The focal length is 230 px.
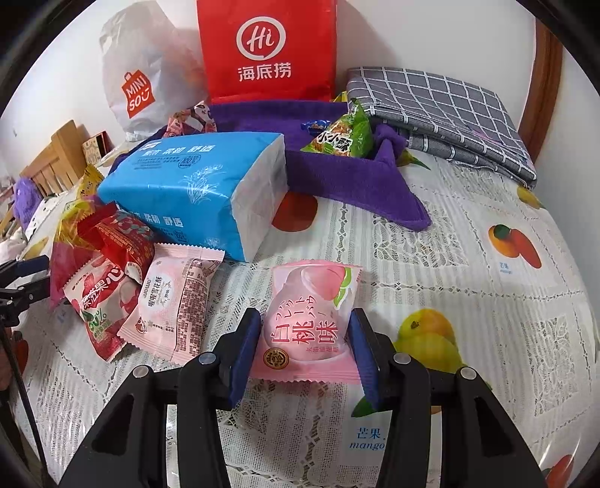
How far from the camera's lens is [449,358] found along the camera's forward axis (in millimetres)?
104

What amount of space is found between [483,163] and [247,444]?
15.57 inches

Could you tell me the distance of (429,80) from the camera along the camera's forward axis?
0.974 ft

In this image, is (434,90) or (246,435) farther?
(434,90)

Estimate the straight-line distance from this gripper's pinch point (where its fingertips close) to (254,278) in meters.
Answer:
0.042

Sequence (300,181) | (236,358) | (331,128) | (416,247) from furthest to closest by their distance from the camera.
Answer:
(331,128), (300,181), (416,247), (236,358)

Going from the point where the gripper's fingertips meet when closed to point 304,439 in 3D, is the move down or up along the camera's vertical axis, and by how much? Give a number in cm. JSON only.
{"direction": "down", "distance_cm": 4.8}

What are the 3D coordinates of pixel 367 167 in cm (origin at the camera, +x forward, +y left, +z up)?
(16.6, -4.8, 6.8)

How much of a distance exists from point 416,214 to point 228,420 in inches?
7.35

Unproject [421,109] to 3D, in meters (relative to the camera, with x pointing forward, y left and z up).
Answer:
(0.252, -0.166, 0.208)

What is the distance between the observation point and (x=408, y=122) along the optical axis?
0.752 feet

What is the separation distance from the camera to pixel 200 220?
0.130 metres

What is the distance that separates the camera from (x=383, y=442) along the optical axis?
77mm

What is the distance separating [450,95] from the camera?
11.36 inches

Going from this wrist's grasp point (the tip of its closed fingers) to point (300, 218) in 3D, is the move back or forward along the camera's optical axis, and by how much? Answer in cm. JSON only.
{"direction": "forward", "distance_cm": 4.9}

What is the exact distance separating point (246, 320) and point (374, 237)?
0.109 metres

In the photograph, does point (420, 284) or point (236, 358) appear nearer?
point (236, 358)

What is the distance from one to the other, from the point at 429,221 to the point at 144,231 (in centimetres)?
21.8

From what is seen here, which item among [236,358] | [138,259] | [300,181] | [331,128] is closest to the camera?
[236,358]

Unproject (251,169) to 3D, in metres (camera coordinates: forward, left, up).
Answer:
(0.128, 0.031, 0.050)

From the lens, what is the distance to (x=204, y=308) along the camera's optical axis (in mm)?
124

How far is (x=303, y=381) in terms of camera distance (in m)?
0.101

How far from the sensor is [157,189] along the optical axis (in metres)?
0.121

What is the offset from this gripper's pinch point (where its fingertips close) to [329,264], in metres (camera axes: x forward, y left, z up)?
(0.000, -0.012, 0.031)

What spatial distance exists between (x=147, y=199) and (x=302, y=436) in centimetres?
16.9

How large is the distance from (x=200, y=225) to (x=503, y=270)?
0.232 m

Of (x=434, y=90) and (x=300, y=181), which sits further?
(x=434, y=90)
